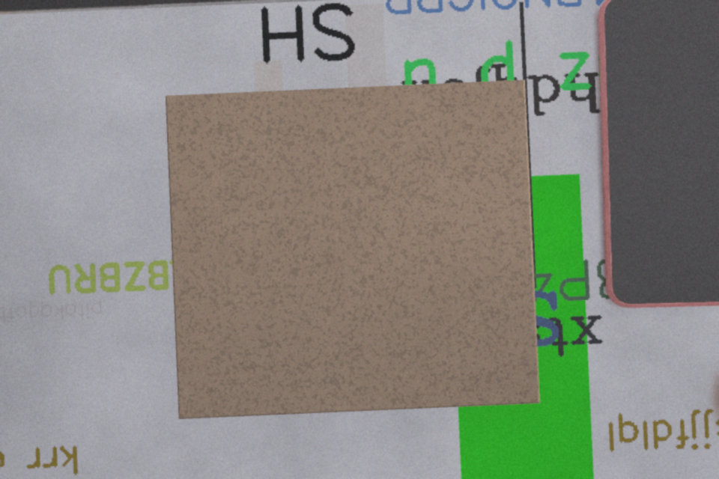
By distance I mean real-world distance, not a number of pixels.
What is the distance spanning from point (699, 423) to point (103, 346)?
0.969ft

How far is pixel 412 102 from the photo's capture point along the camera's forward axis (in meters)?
0.674

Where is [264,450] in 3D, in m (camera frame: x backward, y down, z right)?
(-0.721, 0.104, -0.047)

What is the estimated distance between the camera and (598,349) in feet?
2.370

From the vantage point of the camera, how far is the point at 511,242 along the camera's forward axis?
0.673 metres

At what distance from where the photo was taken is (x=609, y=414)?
28.41 inches

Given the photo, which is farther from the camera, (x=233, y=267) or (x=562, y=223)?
(x=562, y=223)

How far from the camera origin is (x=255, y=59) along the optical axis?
725 mm

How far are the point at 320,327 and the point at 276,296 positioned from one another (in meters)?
0.024

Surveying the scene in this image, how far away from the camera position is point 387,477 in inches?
28.39

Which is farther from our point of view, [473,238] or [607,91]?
[607,91]

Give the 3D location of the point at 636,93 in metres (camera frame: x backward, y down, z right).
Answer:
(-0.717, -0.071, 0.135)

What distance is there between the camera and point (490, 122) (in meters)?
0.674

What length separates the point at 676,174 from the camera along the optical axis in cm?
71.6

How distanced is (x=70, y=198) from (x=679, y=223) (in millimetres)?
299

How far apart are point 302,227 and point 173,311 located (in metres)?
0.092
